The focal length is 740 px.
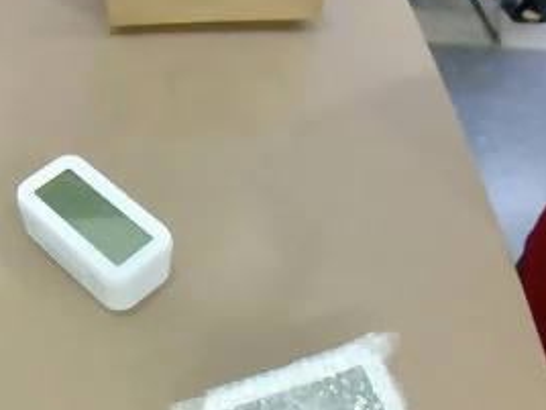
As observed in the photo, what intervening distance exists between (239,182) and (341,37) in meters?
0.261

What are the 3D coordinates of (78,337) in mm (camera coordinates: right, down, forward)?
(-155, 104, 569)

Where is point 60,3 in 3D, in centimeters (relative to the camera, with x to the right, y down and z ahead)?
(-25.0, -24.5, 84.3)

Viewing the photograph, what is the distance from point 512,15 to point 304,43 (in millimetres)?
1938

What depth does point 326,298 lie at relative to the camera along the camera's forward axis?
2.034 ft

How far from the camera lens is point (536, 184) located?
2.023 metres

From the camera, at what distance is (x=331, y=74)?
2.643ft

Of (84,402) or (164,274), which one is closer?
(84,402)

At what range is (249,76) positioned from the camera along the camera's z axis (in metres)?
0.789

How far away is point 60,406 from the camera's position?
0.530m

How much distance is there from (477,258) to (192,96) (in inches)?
12.90

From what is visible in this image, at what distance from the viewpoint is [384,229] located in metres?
0.675

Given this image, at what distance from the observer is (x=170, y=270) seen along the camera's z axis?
62.0cm

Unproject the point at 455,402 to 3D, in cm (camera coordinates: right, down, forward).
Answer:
(14.8, 15.6, 56.9)

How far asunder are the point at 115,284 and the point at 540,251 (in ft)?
1.576

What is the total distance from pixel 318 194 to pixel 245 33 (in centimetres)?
24.6

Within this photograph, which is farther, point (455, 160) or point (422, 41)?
point (422, 41)

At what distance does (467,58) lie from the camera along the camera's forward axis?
235.4cm

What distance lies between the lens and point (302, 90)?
783 mm

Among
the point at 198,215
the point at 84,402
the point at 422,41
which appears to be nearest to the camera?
the point at 84,402

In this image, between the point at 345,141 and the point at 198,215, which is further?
the point at 345,141

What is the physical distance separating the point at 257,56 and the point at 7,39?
0.931 feet

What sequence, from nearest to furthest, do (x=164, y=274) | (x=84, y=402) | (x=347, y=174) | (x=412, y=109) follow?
(x=84, y=402) < (x=164, y=274) < (x=347, y=174) < (x=412, y=109)
